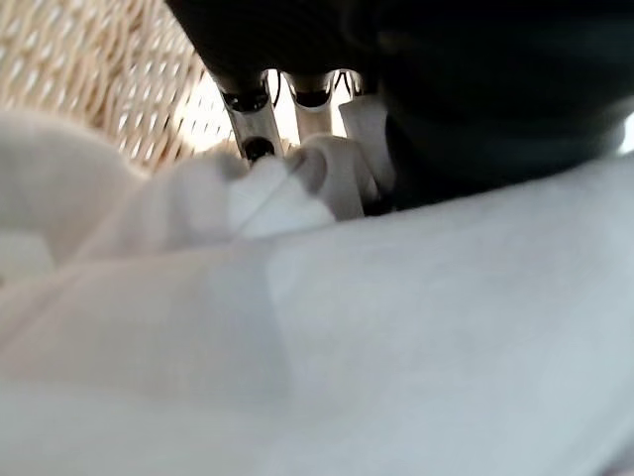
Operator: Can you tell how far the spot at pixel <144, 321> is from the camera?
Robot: Around 80 mm.
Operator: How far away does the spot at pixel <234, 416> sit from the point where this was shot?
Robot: Around 72 mm.
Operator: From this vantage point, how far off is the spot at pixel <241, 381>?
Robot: Around 74 mm.
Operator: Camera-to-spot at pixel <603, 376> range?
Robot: Around 72 mm.
